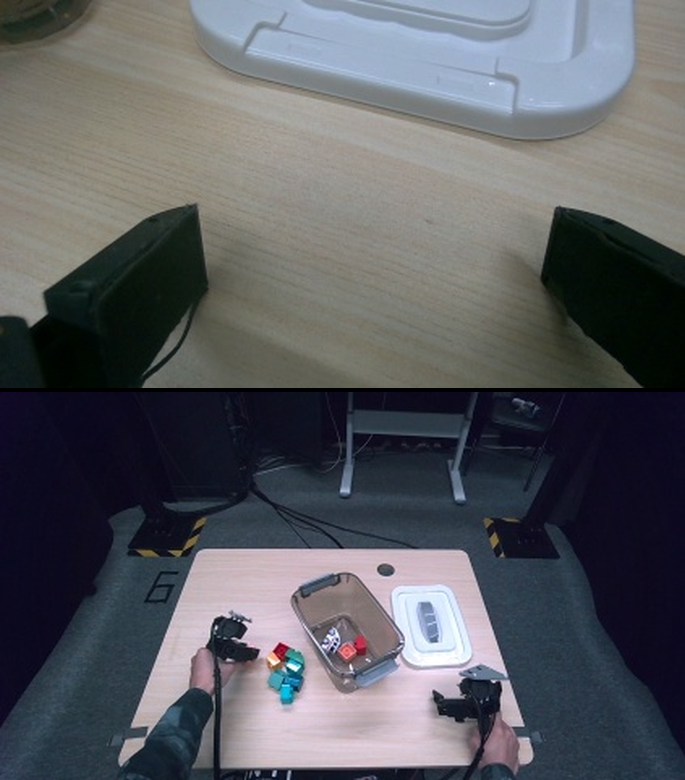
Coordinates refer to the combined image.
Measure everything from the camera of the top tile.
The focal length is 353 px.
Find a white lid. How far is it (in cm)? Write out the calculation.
Location: (420, 60)
Edges: (233, 70), (632, 70)
Size in pixels = 632 - 233 = 399 px
True size ~ 13.8 cm
Depth = focal length * true size / size in pixels = 353 * 13.8 / 399 = 12.2 cm
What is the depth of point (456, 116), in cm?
11.6
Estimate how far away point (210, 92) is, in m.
0.128
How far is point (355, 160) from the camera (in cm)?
11.4
